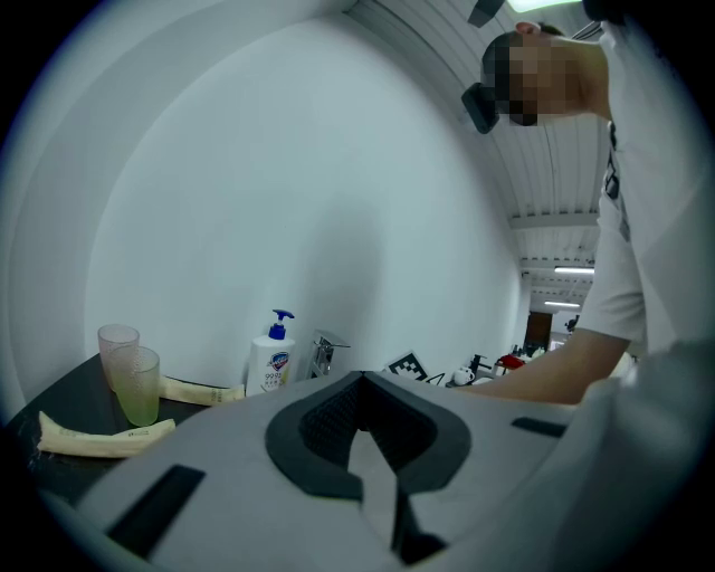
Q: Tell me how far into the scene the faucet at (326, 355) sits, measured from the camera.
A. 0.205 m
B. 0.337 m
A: B
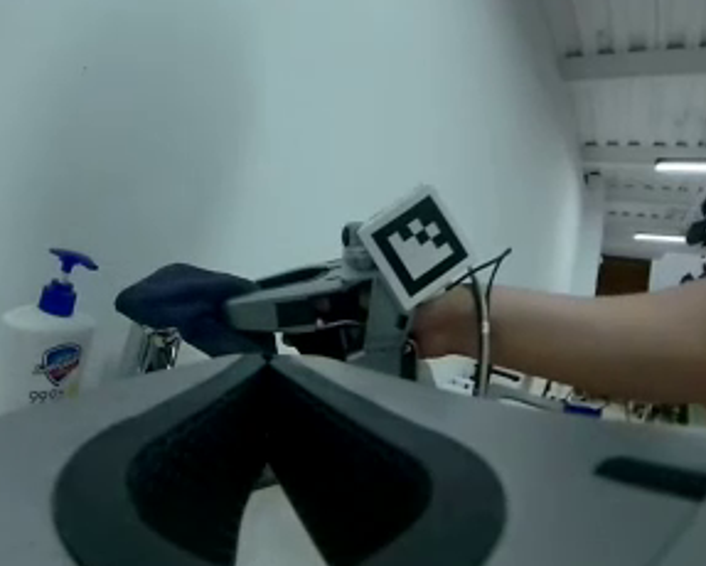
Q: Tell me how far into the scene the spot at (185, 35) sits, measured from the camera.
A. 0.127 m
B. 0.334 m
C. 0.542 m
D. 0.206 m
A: B
